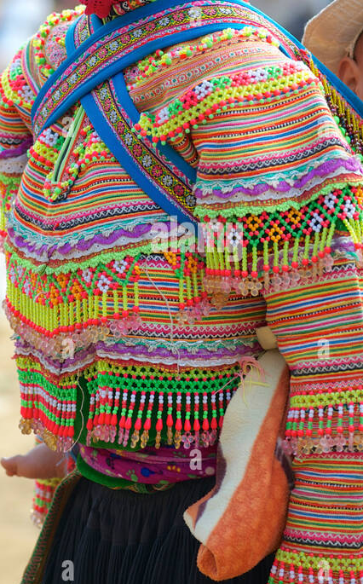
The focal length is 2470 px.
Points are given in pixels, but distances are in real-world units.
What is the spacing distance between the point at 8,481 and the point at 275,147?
24.2 feet

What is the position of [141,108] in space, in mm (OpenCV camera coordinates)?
(-56, -251, 3384)

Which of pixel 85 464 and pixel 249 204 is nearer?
pixel 249 204

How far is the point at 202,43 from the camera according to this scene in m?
3.34

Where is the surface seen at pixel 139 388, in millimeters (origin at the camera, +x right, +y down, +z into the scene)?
(-58, 132, 3384)

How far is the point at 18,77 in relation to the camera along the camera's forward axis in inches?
152

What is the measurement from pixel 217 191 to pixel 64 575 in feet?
2.89

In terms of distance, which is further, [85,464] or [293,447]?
[85,464]

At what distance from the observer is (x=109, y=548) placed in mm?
3706

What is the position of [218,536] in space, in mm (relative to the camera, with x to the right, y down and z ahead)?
(49, 321, 3240)

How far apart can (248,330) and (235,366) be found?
0.05 m

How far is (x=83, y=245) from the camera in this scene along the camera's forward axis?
335 centimetres

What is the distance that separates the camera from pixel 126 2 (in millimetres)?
3496

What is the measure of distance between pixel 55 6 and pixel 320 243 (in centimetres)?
2265

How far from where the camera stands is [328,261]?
314 cm

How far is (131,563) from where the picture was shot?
12.0ft

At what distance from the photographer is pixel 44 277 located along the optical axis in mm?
3476

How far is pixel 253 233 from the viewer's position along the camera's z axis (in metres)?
3.19

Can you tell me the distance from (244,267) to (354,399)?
23 centimetres

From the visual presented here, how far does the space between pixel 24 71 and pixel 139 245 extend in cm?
65
